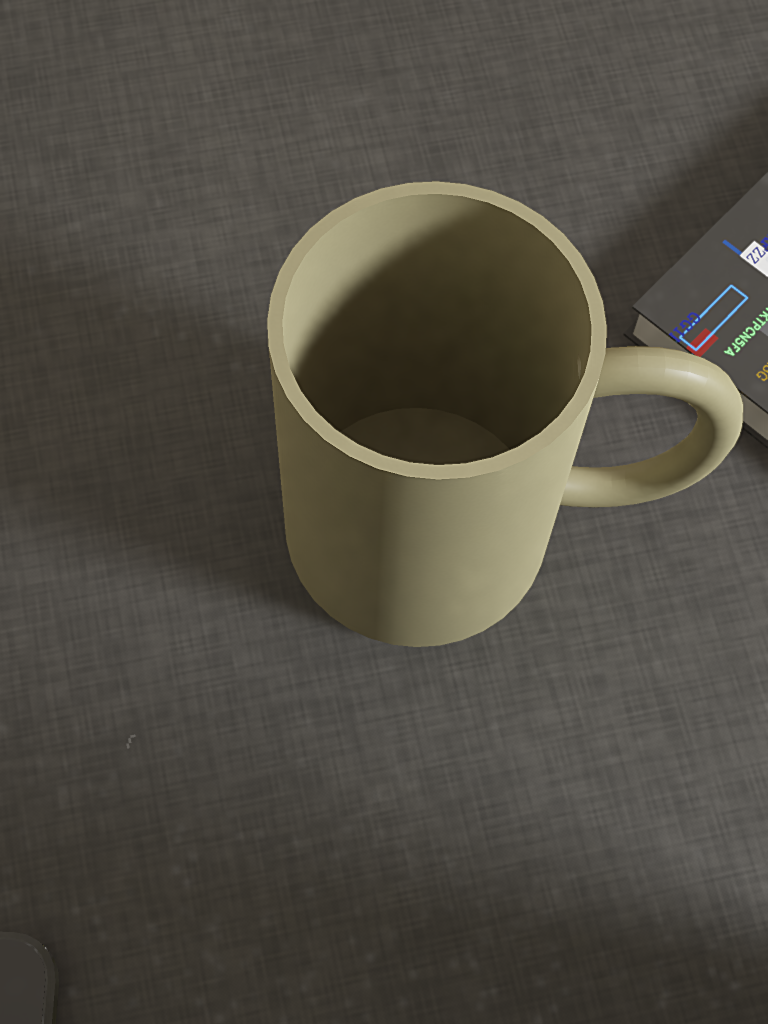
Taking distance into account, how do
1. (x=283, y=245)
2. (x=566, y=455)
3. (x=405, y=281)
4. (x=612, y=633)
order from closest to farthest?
(x=566, y=455), (x=405, y=281), (x=612, y=633), (x=283, y=245)

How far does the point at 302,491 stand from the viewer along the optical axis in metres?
0.347

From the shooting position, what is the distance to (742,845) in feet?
1.258

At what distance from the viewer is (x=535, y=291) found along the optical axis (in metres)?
0.348

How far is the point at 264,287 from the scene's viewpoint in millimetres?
440

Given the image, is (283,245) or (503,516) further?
(283,245)

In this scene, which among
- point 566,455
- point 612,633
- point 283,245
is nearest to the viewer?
point 566,455

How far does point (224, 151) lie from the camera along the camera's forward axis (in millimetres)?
457

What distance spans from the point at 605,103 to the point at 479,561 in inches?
7.01

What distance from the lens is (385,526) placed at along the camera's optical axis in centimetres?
33.3

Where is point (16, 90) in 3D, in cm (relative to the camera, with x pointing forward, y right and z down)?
(46.4, -10.6, -12.1)

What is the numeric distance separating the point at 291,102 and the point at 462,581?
175mm

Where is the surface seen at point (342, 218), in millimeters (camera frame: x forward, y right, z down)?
(329, -8, -60)

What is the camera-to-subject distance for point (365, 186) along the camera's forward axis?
454mm

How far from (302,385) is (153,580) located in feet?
0.232

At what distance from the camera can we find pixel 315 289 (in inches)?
13.49

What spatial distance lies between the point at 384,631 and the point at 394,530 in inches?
2.58

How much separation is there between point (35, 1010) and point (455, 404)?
0.586 ft

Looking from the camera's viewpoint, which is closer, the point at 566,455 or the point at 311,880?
the point at 566,455

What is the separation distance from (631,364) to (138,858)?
16.3 centimetres

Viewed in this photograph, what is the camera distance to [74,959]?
370 mm

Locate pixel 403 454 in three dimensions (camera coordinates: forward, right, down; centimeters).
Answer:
(41.7, 0.5, -1.5)

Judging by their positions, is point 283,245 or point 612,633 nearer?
point 612,633
